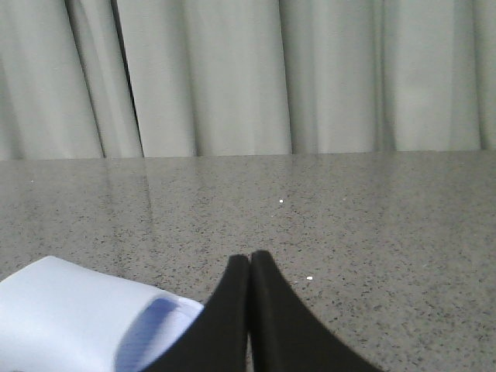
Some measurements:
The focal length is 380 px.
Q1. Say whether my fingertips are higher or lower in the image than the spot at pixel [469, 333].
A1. higher

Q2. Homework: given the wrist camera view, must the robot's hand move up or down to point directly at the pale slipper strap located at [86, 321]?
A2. down

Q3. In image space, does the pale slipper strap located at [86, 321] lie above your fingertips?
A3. no

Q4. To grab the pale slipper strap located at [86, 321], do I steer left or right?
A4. left

